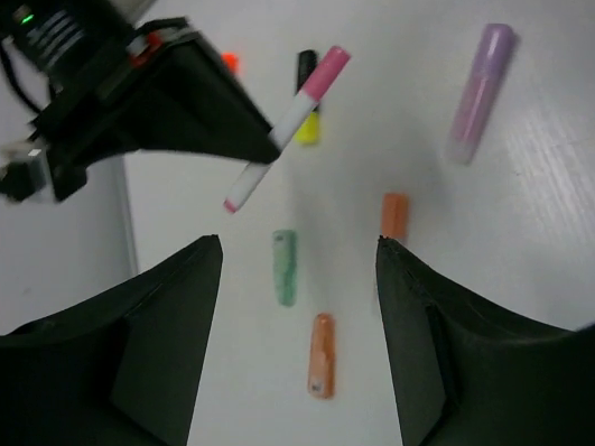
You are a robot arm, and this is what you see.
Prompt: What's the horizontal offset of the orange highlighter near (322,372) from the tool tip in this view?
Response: 1.5 cm to the right, approximately.

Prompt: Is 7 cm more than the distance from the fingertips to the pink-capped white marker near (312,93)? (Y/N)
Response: N.

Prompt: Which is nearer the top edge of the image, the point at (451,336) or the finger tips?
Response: The finger tips are nearer the top of the image than the point at (451,336).

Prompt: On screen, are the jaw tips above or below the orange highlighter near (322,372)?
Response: The jaw tips appear above the orange highlighter near (322,372) in the picture.

